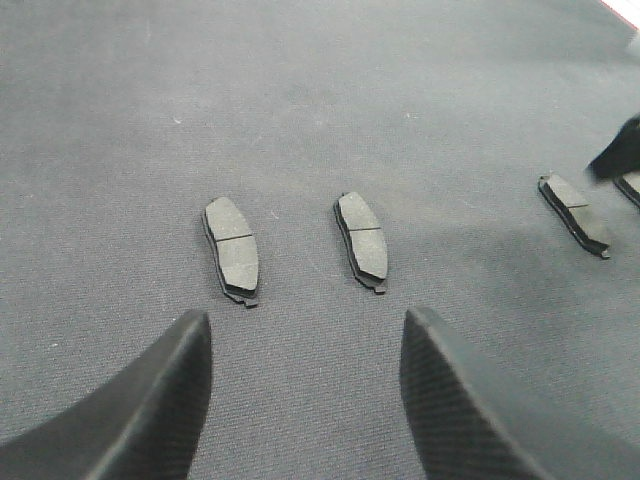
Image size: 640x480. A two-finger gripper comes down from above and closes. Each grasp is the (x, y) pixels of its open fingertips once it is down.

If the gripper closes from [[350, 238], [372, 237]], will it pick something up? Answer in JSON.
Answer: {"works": false, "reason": "too_narrow"}

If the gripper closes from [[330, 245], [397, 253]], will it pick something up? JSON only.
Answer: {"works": true}

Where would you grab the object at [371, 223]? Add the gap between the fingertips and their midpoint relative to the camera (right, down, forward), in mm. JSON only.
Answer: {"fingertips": [[334, 239], [389, 237]], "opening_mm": 55, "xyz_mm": [51, 19, 458]}

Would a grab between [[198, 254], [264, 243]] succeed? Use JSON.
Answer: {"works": true}

